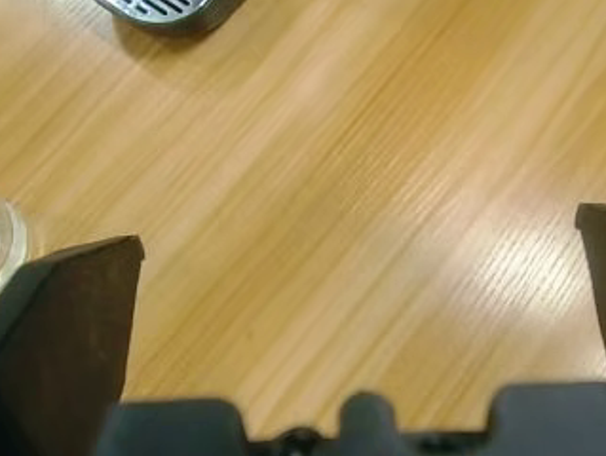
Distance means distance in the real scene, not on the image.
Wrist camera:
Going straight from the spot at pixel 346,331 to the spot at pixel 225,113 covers 14.6 cm.
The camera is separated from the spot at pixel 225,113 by 33.9 cm.
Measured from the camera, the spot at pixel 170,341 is 29.8 cm away.
